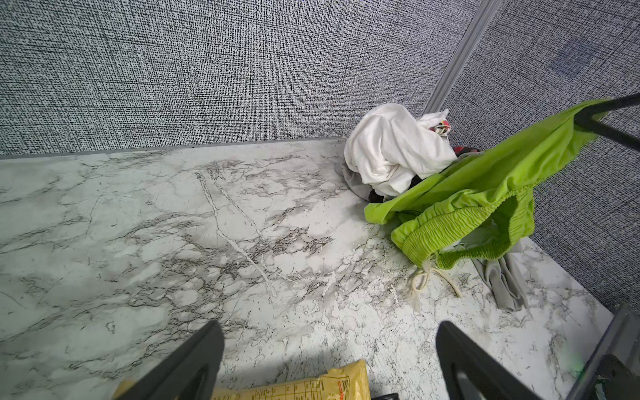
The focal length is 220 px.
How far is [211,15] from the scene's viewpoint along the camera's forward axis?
423 mm

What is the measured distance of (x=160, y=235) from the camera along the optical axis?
0.36m

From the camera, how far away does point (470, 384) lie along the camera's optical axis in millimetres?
74

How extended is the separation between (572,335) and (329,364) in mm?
508

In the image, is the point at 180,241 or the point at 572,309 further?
the point at 572,309

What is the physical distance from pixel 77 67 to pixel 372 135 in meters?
0.54

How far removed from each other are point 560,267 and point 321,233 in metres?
0.63

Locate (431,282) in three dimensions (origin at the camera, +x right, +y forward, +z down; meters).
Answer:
(0.204, 0.443, 0.145)

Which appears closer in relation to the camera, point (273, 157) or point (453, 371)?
point (453, 371)

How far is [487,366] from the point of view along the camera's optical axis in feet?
0.22

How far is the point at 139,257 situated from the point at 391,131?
467 mm

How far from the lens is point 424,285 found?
1.408ft

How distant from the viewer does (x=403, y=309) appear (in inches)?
15.36

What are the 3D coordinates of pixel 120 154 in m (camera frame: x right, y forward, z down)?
(-0.415, 0.447, -0.093)

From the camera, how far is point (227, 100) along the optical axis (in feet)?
1.73

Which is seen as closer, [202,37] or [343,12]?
[202,37]

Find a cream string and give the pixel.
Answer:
(426, 277)

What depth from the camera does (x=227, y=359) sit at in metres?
0.28
